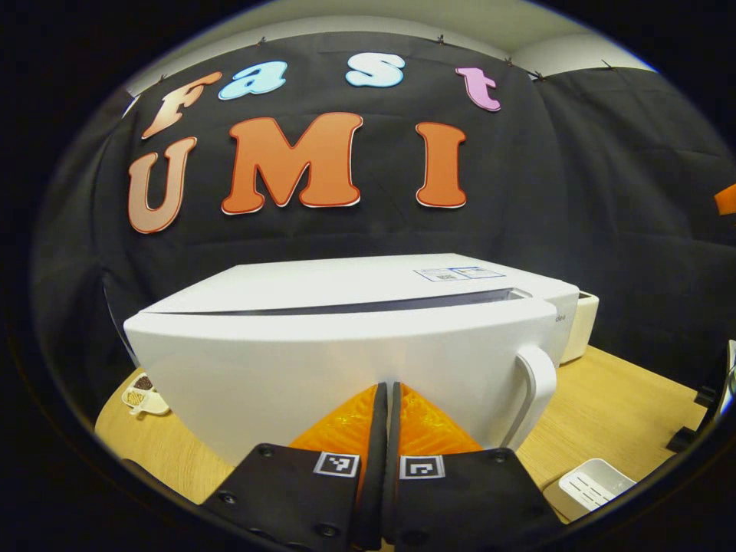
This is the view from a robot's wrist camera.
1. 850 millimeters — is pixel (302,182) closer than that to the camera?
yes
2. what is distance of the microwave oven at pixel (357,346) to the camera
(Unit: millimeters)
Seen from the camera, the microwave oven at pixel (357,346) lies at a depth of 124 millimeters.
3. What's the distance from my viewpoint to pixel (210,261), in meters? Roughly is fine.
In camera coordinates, pixel (210,261) has a depth of 0.56 meters.
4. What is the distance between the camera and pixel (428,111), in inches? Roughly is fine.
Measured from the camera, pixel (428,111) is 23 inches away.
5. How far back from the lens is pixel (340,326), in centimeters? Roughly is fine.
The depth of pixel (340,326) is 13 centimeters.
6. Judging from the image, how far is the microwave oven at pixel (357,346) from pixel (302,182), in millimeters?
The distance separating the microwave oven at pixel (357,346) and pixel (302,182) is roughly 565 millimeters.
